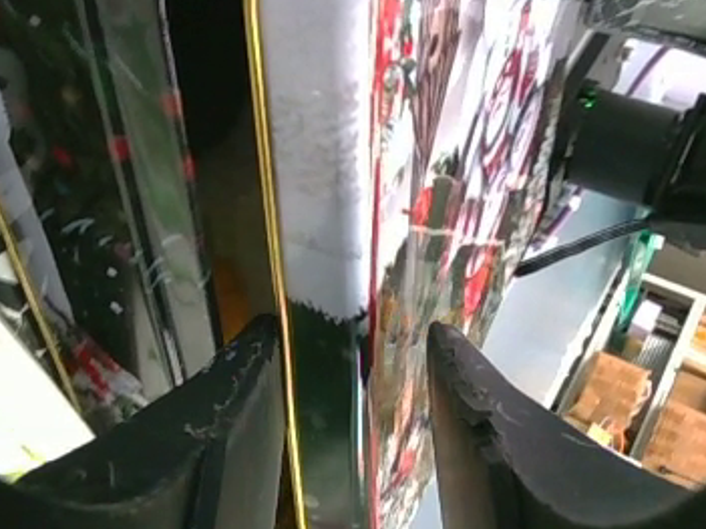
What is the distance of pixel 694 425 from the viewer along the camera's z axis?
3.590 metres

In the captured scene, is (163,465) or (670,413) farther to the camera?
(670,413)

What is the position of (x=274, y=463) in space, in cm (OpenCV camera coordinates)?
(-1.0, 2.5, 10.2)

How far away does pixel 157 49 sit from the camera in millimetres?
97

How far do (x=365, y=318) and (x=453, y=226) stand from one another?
0.155ft

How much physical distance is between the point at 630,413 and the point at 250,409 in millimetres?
3809

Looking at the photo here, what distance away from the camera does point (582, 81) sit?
1.559ft

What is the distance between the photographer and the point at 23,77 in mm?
116

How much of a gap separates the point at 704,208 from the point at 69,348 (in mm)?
363

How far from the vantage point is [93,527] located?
4.6 centimetres

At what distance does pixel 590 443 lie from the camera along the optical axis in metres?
0.086

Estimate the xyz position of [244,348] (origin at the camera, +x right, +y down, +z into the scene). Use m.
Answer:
(-0.016, 0.013, 0.119)

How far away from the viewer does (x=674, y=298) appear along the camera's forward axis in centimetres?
378.9

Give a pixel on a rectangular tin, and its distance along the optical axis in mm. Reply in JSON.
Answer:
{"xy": [7, 1], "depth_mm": 107}

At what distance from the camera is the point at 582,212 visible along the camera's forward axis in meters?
0.623

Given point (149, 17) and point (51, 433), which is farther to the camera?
point (51, 433)

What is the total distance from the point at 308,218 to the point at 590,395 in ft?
12.410

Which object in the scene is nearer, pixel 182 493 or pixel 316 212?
pixel 182 493
